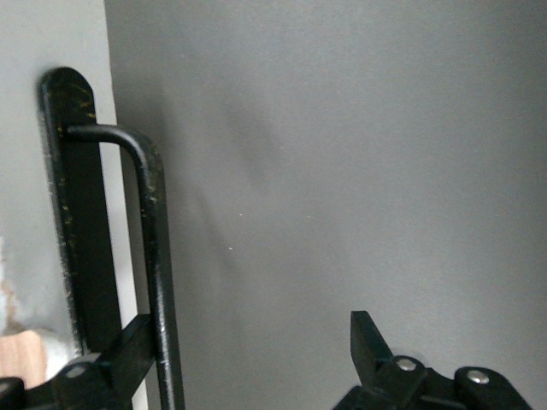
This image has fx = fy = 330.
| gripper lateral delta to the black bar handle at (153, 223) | Left by 4 cm |
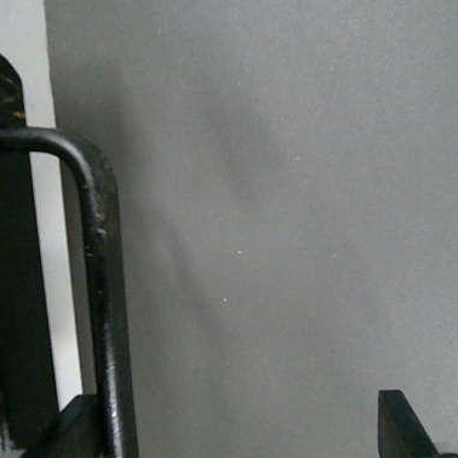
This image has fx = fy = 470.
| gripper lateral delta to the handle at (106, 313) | Left by 4 cm |
